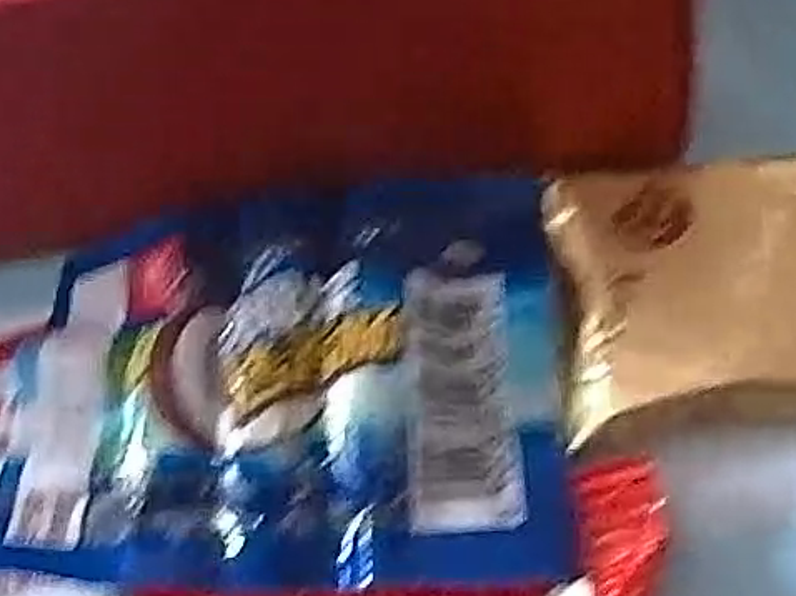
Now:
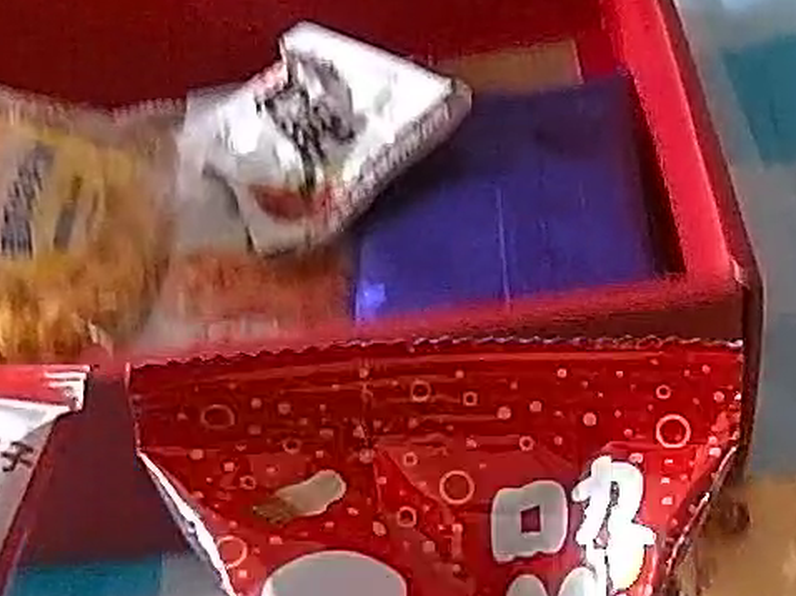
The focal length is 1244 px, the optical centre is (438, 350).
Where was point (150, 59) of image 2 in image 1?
out of view
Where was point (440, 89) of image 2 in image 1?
out of view
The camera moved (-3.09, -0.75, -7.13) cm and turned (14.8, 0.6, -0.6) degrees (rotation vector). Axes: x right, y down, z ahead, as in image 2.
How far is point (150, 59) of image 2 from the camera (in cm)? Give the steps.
Match in image 1: out of view, so can't triangulate
Depth ≈ 39.5 cm
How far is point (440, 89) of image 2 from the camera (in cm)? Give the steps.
Match in image 1: out of view, so can't triangulate
Depth ≈ 32.5 cm
